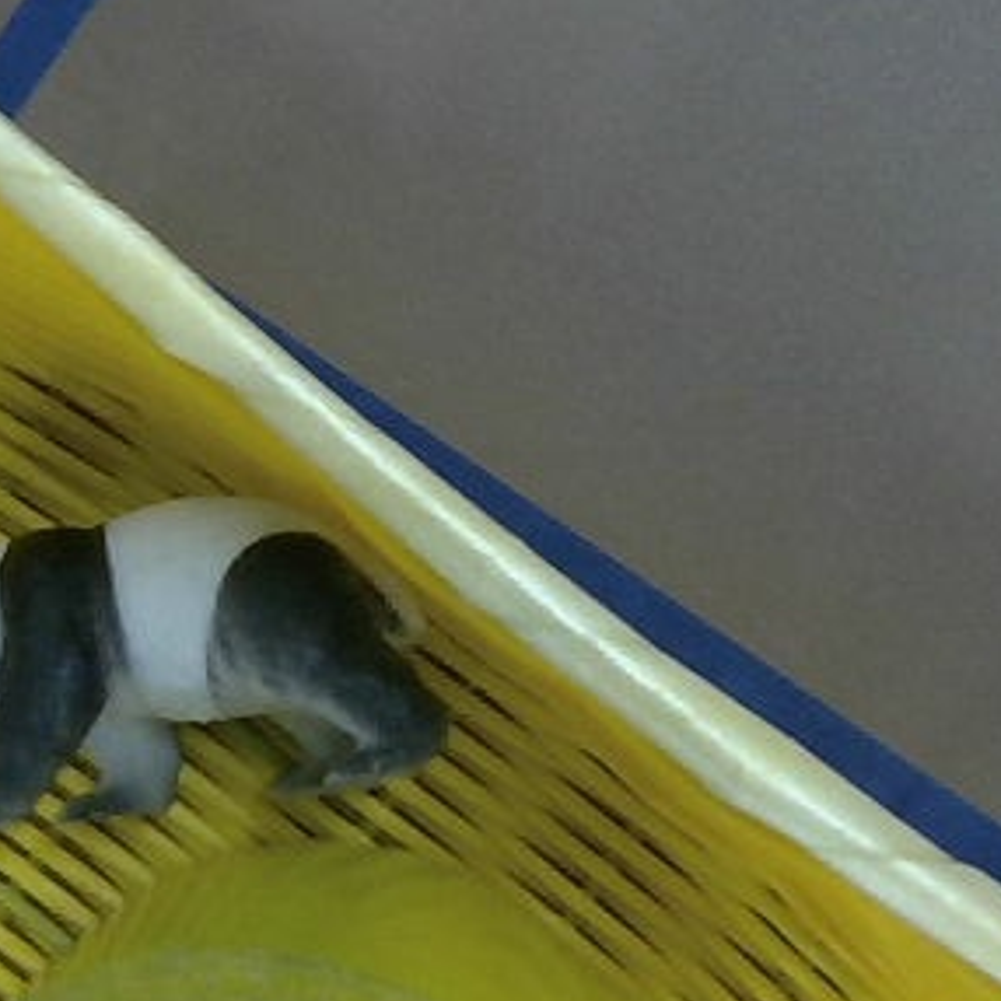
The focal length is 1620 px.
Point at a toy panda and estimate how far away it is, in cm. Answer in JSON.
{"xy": [211, 610], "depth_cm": 22.6}
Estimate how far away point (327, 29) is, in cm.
26.2
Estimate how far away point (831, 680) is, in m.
0.260
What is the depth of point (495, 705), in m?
0.255
